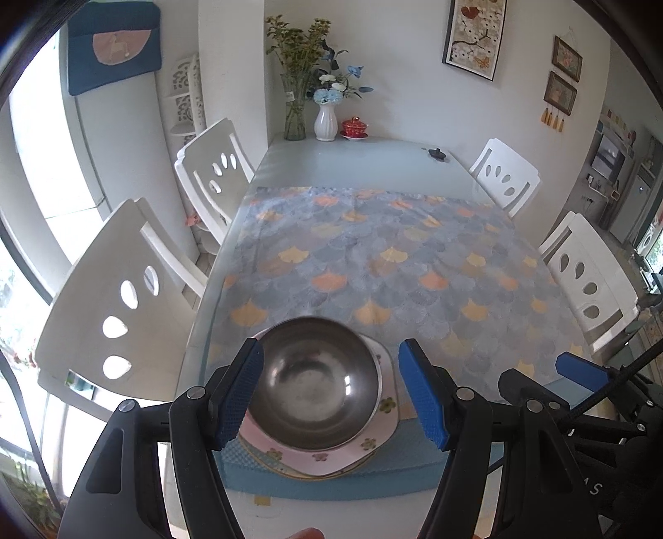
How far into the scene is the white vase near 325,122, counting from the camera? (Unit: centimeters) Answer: 86.3
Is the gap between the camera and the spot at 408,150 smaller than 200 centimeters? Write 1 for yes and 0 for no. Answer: 1
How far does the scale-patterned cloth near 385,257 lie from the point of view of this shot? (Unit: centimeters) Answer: 48.0
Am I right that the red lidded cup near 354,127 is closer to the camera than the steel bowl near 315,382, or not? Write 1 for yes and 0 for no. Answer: 0
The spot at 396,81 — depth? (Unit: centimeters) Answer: 80.4
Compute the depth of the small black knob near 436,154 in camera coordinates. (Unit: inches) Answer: 35.6
